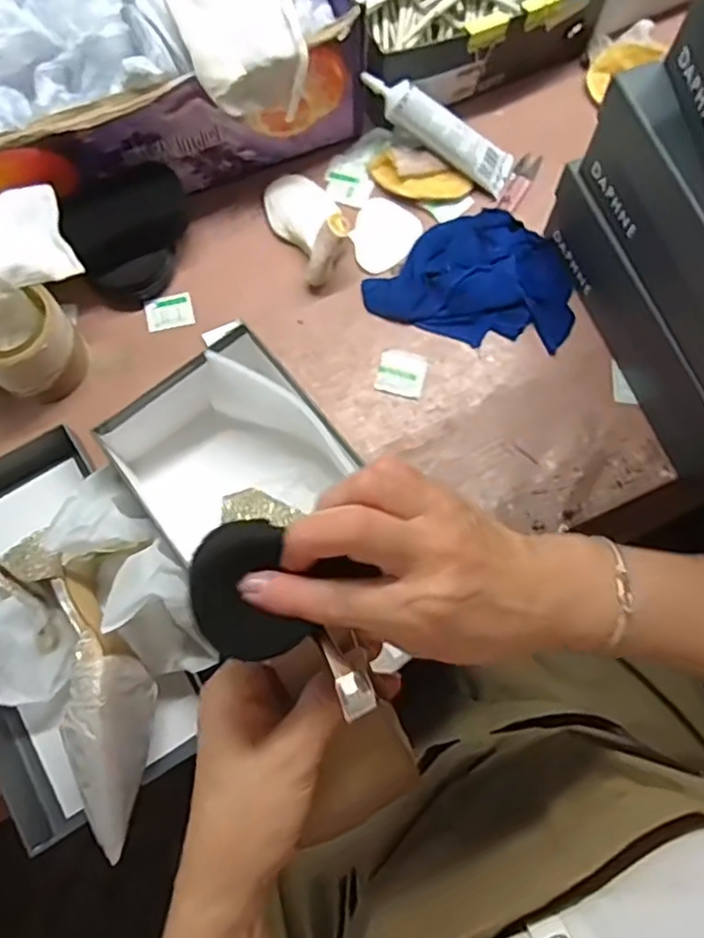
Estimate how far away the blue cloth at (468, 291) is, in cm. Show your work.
Endpoints: (363, 281), (561, 345)
Real size ≈ 20.5 cm
Apparent size = √((561 - 363)² + (345 - 281)²) = 208 px
Focal length ≈ 660 px
Depth = focal length × real size / apparent size = 660 × 20.5 / 208 = 65.0 cm
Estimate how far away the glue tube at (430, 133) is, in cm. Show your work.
Endpoints: (361, 73), (506, 180)
Real size ≈ 18.0 cm
Apparent size = √((506 - 361)² + (180 - 73)²) = 180 px
Depth = focal length × real size / apparent size = 660 × 18.0 / 180 = 66.0 cm
